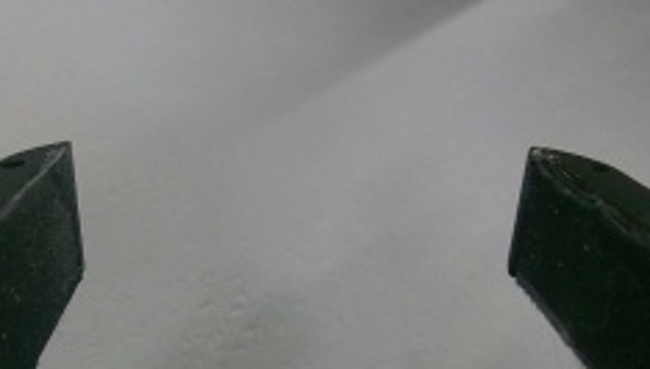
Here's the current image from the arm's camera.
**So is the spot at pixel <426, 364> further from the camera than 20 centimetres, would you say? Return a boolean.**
false

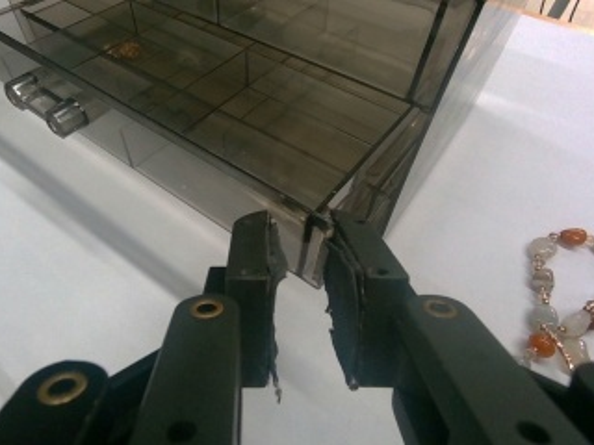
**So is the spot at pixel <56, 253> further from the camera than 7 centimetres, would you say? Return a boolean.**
true

